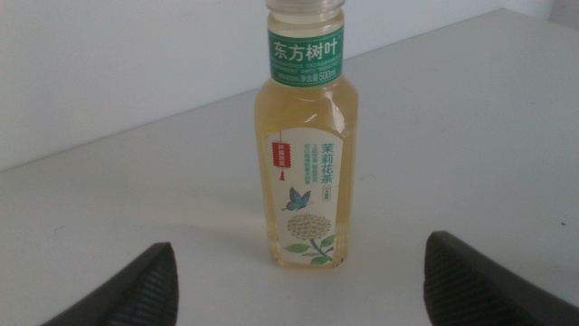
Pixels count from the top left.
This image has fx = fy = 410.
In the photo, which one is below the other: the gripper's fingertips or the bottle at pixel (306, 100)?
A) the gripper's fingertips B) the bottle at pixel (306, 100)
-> A)
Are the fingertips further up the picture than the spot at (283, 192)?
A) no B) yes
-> A)
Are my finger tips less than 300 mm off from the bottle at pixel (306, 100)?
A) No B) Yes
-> B)
